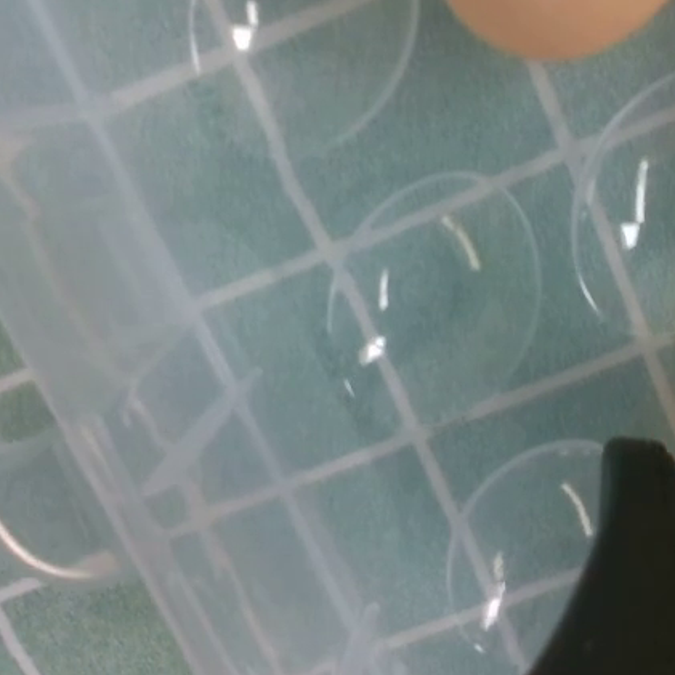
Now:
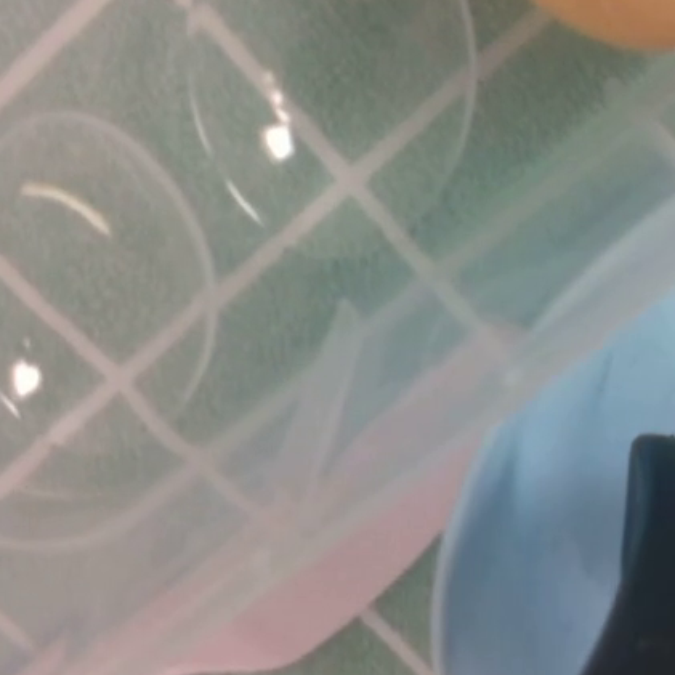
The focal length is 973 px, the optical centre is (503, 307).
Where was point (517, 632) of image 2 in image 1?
out of view
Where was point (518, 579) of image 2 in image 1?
out of view
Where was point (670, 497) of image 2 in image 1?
on the gripper
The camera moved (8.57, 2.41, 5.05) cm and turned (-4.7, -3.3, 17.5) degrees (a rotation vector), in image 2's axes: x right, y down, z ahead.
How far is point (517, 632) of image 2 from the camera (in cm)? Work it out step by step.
Match in image 1: out of view, so can't triangulate
Estimated depth ≈ 13.9 cm
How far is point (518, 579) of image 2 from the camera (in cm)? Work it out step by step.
Match in image 1: out of view, so can't triangulate
Estimated depth ≈ 13.7 cm
